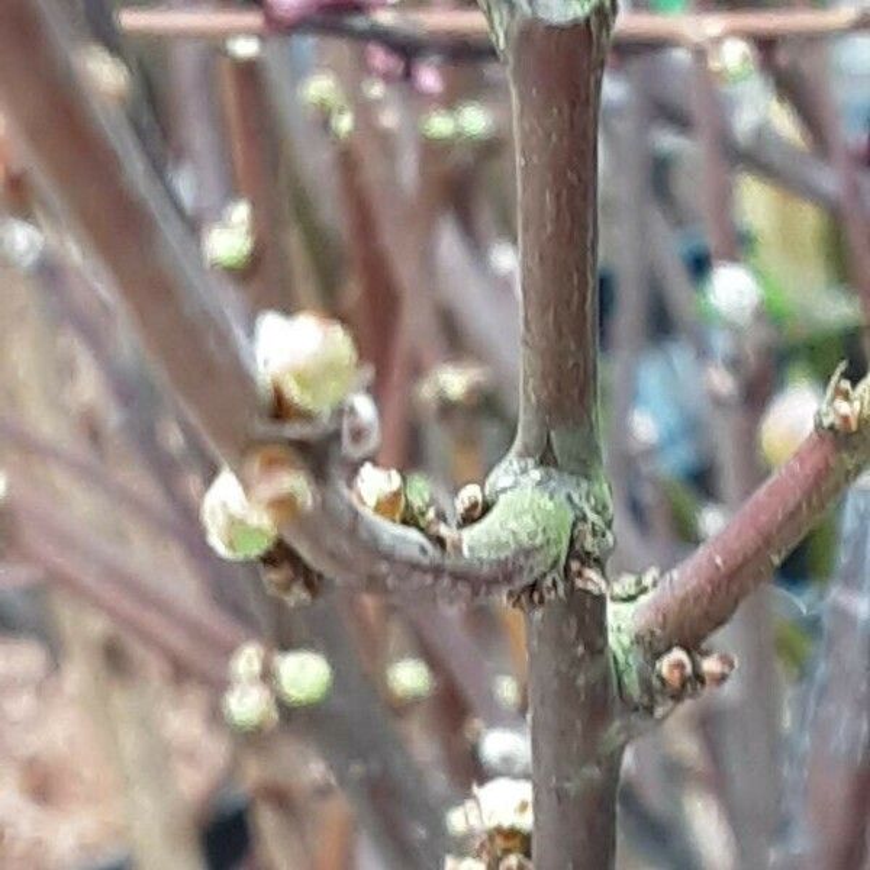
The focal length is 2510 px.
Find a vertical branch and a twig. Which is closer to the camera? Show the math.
Vertical branch: at (734, 486), depth: about 24.2 cm
Twig: at (258, 171), depth: about 21.8 cm
Compare the depths: 21.8 < 24.2
Closer to the camera: twig
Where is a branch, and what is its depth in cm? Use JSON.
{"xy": [122, 590], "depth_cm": 24.8}
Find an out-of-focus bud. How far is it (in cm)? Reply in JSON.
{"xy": [305, 363], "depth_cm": 13.0}
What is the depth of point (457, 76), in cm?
26.7
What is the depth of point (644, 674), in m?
0.152
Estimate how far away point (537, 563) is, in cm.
14.4
